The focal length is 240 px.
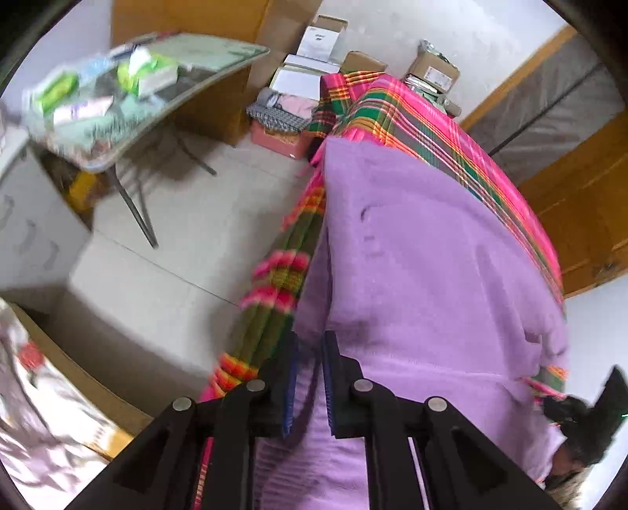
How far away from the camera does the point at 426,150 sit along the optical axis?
0.265m

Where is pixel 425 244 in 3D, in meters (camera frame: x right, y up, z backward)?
(0.091, 0.024, -0.176)

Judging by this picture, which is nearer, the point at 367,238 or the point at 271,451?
the point at 271,451

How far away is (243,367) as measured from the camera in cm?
12.6

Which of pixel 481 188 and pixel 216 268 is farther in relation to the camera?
pixel 216 268

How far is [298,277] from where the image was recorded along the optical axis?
15.0cm

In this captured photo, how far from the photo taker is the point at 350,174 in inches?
6.19

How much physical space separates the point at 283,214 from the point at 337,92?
0.614m

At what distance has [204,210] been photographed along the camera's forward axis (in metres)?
0.863

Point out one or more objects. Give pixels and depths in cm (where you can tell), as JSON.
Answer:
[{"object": "tiled floor", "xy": [188, 219], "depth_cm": 83.1}, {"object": "purple fleece garment", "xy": [424, 267], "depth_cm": 17.0}, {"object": "pink basket", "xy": [283, 133], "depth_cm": 94.1}, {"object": "folding table", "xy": [220, 66]}]

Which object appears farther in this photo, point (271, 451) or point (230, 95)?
point (230, 95)

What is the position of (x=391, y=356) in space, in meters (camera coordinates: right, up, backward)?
(0.050, -0.051, -0.139)

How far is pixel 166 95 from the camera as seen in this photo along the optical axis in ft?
1.001

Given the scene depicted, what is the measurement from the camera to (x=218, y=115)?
32.72 inches

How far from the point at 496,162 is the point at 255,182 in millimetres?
1709

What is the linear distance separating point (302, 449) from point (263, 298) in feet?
0.302

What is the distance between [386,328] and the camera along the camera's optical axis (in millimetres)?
142
